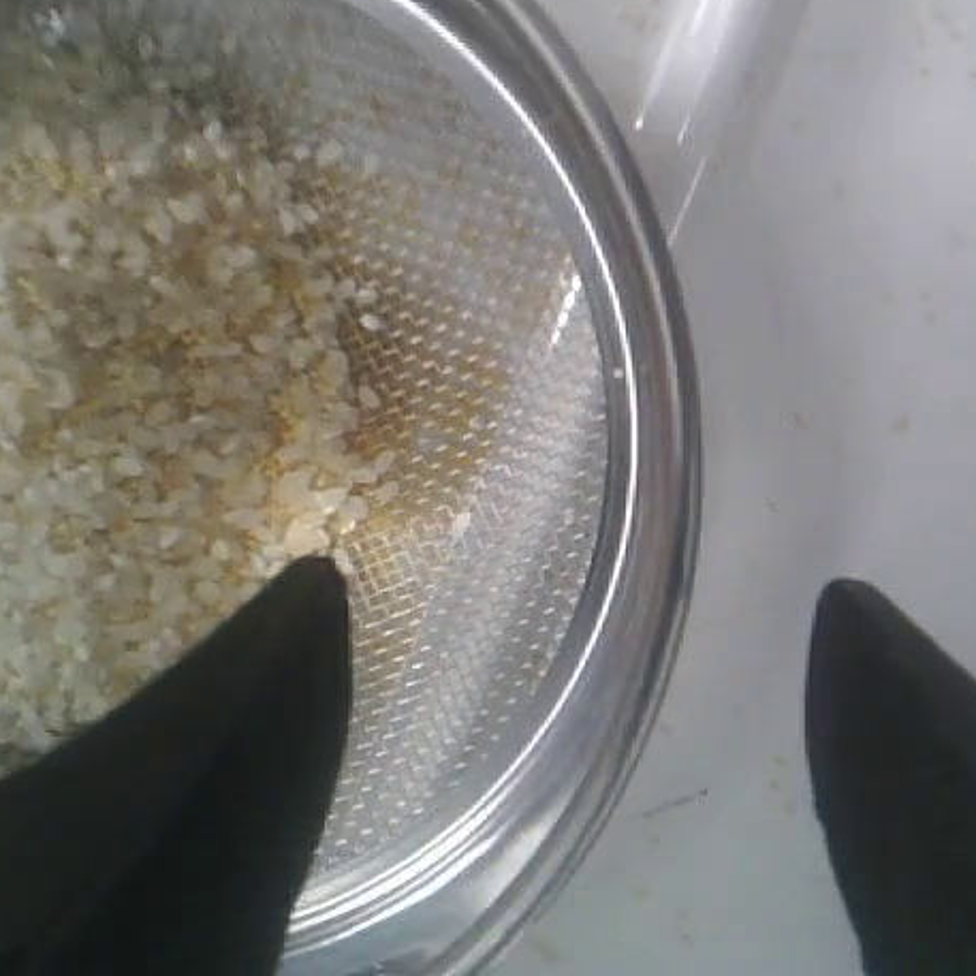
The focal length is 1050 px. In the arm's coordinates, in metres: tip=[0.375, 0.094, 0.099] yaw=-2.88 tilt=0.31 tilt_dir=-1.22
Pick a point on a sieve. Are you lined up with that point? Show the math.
Sieve: at (522, 569)
Spot straight below the gripper: (591, 561)
Error right in the image ≈ -0.013 m
Error up in the image ≈ -0.003 m
Image right, in the arm's axes = (cos(yaw), sin(yaw)) = (cos(-2.88), sin(-2.88)) = (-0.966, -0.259)
Image up, in the arm's axes = (-sin(yaw), cos(yaw)) = (0.259, -0.966)
Move = error right × image right + error up × image up = -0.013 × (-0.966, -0.259) + (-0.003) × (0.259, -0.966) = (0.012, 0.006) m
Target = tip + move = (0.375, 0.094) + (0.012, 0.006) = (0.387, 0.100) m
Distance to move = √(0.012² + 0.006²) = 0.013 m
Lined up (within 0.02 m)? 0.013 < 0.02, so yes
